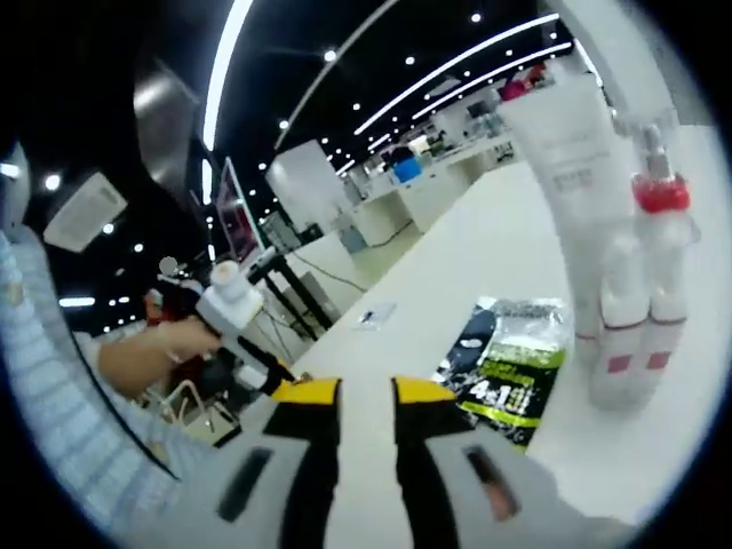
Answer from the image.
<question>Between the point at [351, 146] and the point at [358, 276], how far is it? Report lengths in m.</question>
<answer>4.00 m</answer>
<question>Need the camera-distance difference: the point at [351, 146] minus the point at [519, 304]. Report lengths in m.</question>
<answer>4.72 m</answer>
<question>Is the point at [358, 276] more distant from the camera than 4 m? Reply YES or NO.</question>
<answer>NO</answer>
<question>the depth at the point at [566, 331]? Report lengths in m.</question>
<answer>0.15 m</answer>
<question>If you measured from the camera, how much farther would the point at [315, 127] be than the point at [484, 228]? Report lengths in m.</question>
<answer>3.53 m</answer>
